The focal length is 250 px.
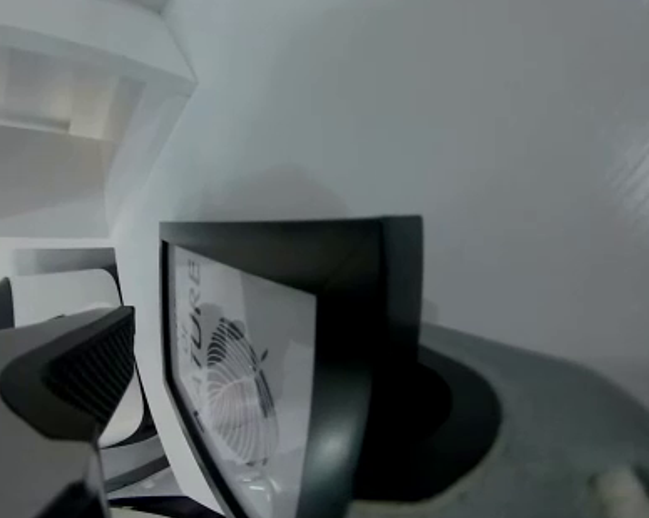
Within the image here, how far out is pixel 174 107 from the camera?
163 millimetres

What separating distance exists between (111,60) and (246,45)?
100 mm

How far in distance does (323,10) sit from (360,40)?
0.03 metres

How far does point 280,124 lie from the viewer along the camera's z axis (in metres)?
0.12

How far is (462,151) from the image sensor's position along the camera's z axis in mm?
88

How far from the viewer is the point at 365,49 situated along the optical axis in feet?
0.31

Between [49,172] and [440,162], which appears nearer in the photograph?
[440,162]

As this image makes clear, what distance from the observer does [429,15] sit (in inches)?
3.08

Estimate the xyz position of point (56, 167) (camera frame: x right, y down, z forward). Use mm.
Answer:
(-396, -116, 218)

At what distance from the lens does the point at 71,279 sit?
0.46 m

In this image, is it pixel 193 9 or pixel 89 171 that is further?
pixel 89 171

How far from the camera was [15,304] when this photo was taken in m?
0.32

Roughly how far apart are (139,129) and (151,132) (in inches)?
1.57

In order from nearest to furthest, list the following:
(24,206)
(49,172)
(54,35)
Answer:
(54,35)
(24,206)
(49,172)

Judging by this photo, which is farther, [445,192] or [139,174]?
[139,174]

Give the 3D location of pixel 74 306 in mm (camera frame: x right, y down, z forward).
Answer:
(-594, 166, 440)

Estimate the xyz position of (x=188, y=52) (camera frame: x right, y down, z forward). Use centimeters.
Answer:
(-11.5, -18.9, 15.6)

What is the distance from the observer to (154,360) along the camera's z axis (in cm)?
24.4

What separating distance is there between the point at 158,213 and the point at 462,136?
24.4cm

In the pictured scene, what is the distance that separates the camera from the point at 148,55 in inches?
4.65

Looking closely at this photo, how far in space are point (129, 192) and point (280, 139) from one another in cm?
22.3

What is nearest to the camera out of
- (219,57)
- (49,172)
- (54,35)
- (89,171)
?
(54,35)
